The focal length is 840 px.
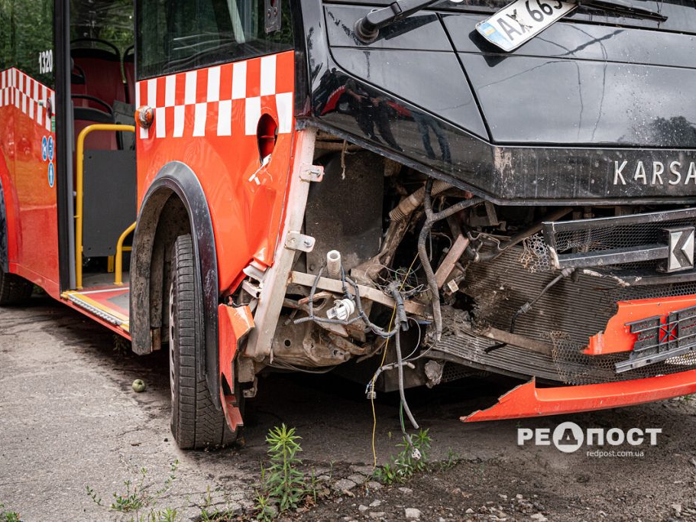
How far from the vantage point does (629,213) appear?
2.91m

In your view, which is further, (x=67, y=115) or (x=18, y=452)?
(x=67, y=115)

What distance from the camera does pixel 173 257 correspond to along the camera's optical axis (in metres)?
3.74

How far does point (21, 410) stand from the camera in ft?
13.5

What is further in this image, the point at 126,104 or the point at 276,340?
the point at 126,104

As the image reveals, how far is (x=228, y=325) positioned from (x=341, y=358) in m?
0.43

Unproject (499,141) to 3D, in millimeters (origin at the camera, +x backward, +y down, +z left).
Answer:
(-2629, -373, -473)

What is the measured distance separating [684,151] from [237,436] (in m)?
2.12

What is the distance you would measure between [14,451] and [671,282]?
108 inches

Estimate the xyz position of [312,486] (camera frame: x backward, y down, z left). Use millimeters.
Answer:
(-3157, 846, 135)

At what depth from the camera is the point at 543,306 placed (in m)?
3.01

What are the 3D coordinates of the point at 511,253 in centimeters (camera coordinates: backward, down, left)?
(-288, -3, -56)

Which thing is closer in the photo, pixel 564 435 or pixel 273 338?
pixel 273 338

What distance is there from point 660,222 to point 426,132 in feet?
2.90

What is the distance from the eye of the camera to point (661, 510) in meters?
3.08

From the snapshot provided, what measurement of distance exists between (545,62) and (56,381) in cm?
313

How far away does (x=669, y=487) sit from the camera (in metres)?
3.30

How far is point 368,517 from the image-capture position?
2994 mm

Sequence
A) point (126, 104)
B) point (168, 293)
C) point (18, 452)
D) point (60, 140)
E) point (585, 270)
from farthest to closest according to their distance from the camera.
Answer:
point (126, 104) → point (60, 140) → point (168, 293) → point (18, 452) → point (585, 270)

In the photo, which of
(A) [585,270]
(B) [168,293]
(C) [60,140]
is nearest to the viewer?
(A) [585,270]

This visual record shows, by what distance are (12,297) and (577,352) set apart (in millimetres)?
4847

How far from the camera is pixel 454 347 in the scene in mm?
3084

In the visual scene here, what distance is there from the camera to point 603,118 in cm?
281
